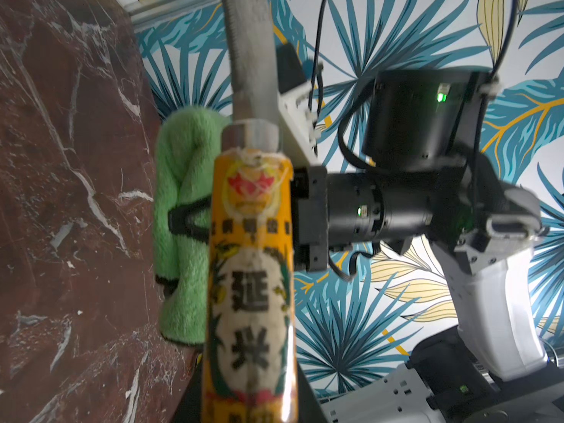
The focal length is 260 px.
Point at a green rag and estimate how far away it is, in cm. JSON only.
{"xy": [188, 142], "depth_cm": 15.9}
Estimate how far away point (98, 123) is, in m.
0.33
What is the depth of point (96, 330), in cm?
24.2
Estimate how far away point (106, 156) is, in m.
0.33
